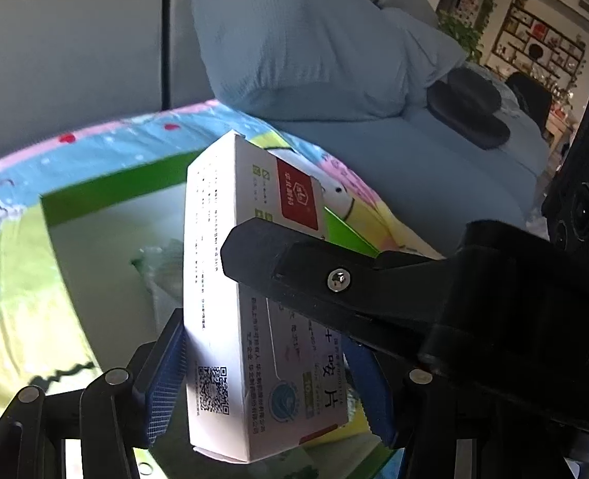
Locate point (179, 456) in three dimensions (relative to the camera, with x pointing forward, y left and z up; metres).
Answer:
(0.111, 0.048, -0.097)

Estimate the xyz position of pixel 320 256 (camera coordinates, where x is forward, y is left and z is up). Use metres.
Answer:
(0.065, -0.005, -0.003)

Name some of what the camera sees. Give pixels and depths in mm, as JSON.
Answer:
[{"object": "green-rimmed tray", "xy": [107, 199], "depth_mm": 220}]

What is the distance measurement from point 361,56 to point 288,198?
596 millimetres

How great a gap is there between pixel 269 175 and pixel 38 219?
27.4 centimetres

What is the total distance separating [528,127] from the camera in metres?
1.126

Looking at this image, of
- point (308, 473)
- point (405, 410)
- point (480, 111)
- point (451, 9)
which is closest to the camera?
point (405, 410)

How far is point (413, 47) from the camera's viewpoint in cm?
81.9

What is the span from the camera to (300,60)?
1.468ft

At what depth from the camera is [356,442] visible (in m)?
0.169

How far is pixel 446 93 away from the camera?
1030 millimetres

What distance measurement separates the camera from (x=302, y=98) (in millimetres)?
501

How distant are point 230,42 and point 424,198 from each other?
1.284 feet

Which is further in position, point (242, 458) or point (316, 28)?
point (316, 28)

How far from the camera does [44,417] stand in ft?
0.168

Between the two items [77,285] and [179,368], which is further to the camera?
[77,285]

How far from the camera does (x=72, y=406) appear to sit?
6.0cm

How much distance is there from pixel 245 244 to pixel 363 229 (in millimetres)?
310
